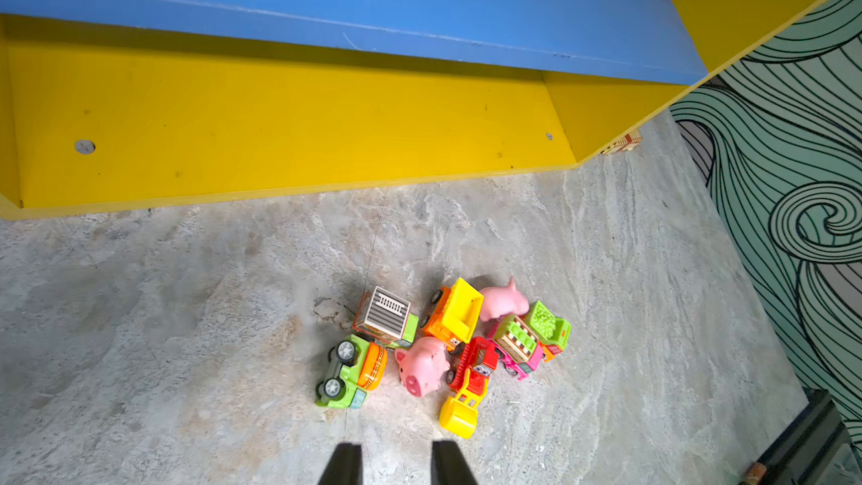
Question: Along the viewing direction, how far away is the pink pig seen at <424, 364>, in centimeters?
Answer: approximately 23.2 cm

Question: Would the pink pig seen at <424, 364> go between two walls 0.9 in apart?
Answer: no

